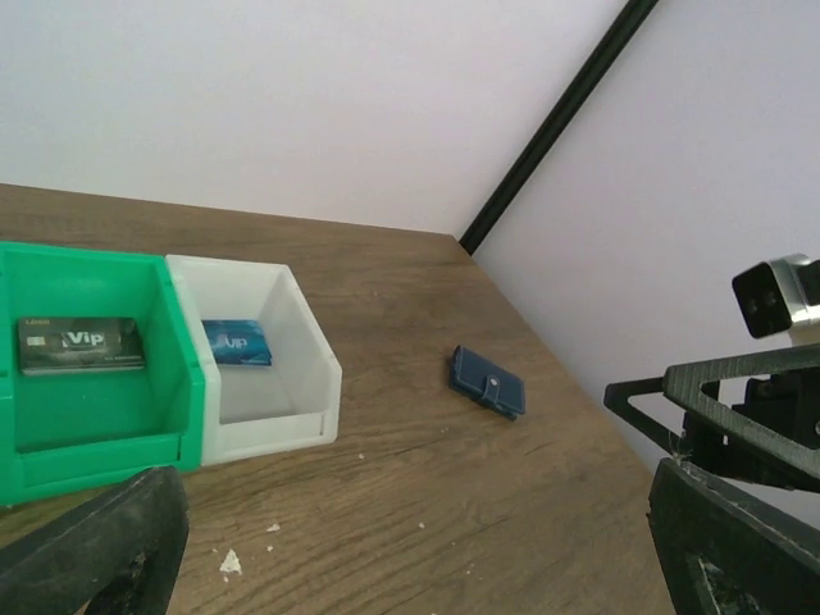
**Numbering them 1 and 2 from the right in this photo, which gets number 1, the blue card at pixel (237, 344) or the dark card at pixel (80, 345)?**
the blue card

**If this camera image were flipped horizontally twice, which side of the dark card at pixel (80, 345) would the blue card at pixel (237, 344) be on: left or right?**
right

